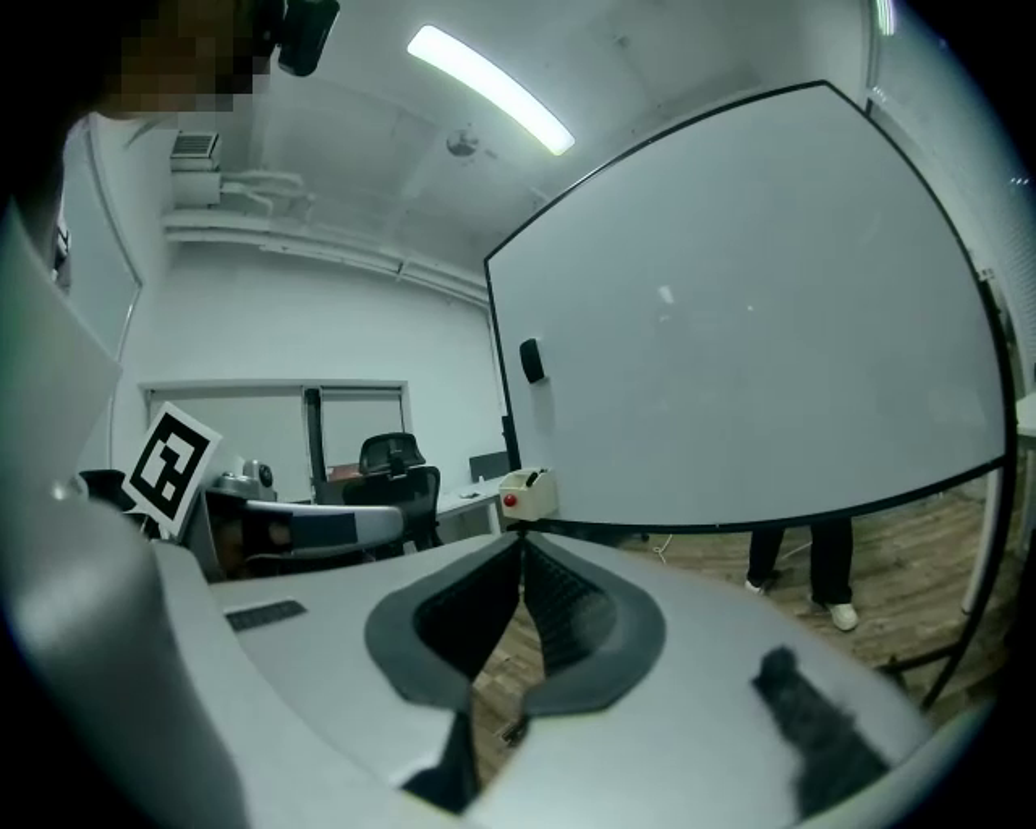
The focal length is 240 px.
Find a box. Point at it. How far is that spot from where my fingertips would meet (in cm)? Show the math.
Where the fingertips would meet: pixel (505, 530), depth ~ 10.7 cm
Box: pixel (526, 493), depth ~ 55.8 cm
Forward = object depth - fingertip depth = 55.8 - 10.7 = 45.1 cm
Right of the fingertips ~ 2.1 cm
Down from the fingertips ~ 12.8 cm
Distance = sqrt(forward**2 + right**2 + down**2) = sqrt(45.1**2 + 2.1**2 + 12.8**2) = 46.9 cm
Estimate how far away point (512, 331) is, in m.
0.70
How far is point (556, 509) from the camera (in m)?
0.61
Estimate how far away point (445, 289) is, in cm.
236.7
